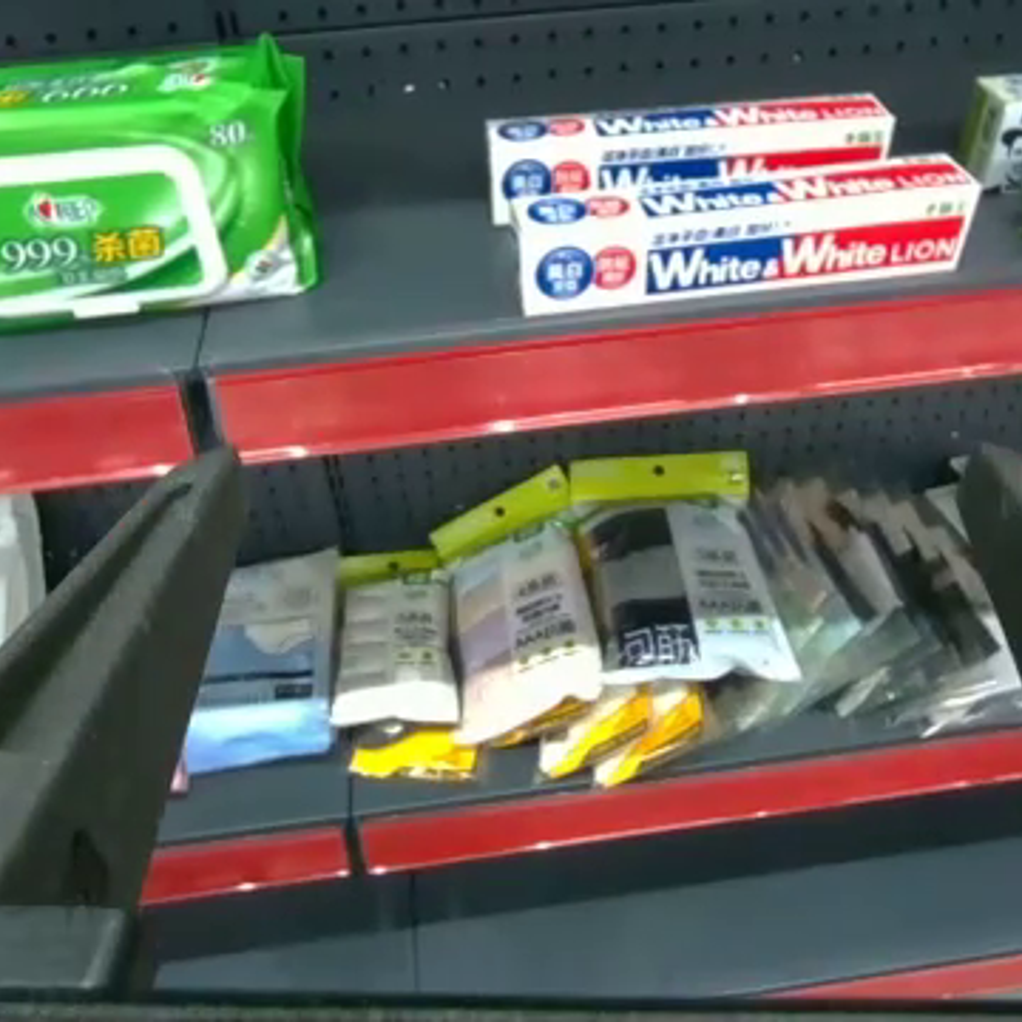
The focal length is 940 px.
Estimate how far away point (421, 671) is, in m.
0.74
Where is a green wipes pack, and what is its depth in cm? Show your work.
Position in the image: (78, 188)
Edge pixels: (31, 65), (51, 322)
Span in pixels = sqrt((51 - 31)^2 + (322 - 65)^2) = 258 px
Physical span: about 11.1 cm
Distance = focal length * physical span / span in pixels = 940 * 11.1 / 258 = 40.4 cm
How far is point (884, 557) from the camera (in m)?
0.79
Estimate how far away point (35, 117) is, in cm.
37.7
